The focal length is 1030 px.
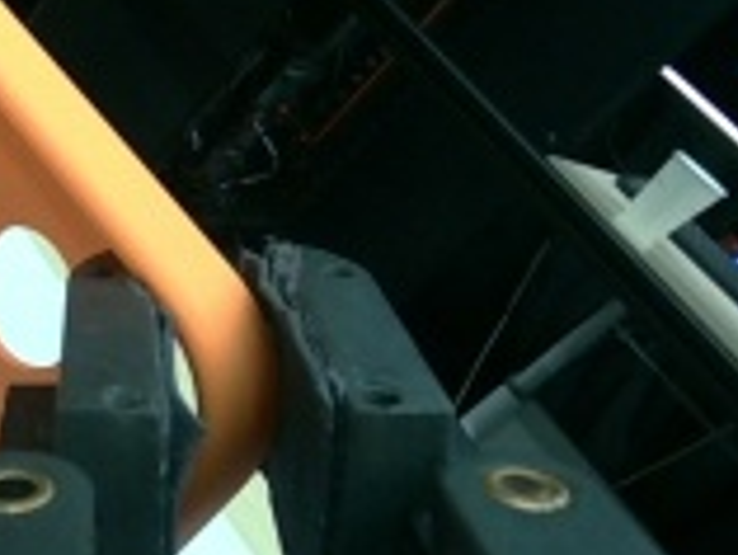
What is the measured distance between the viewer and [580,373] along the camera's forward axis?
1768mm

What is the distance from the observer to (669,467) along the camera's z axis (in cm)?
176.9

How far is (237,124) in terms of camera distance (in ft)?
6.60

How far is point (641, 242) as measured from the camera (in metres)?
1.31

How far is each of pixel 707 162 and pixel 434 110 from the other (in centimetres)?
51.5

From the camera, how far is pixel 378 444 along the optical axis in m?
0.07

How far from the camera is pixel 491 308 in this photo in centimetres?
188.5

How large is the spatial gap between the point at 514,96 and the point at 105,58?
67.1 cm

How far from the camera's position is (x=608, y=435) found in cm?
178.1

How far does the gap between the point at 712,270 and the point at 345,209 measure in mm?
767

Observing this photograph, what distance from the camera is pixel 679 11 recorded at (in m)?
1.60

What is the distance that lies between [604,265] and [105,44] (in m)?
0.94

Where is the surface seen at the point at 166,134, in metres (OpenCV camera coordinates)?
(-0.338, -0.241, 1.685)

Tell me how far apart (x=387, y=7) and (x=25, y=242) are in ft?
2.52

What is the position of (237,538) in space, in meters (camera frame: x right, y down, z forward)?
(-0.060, 0.118, 0.463)

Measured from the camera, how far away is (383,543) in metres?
0.08

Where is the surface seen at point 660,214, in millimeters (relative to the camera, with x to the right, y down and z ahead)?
(331, -76, 1321)
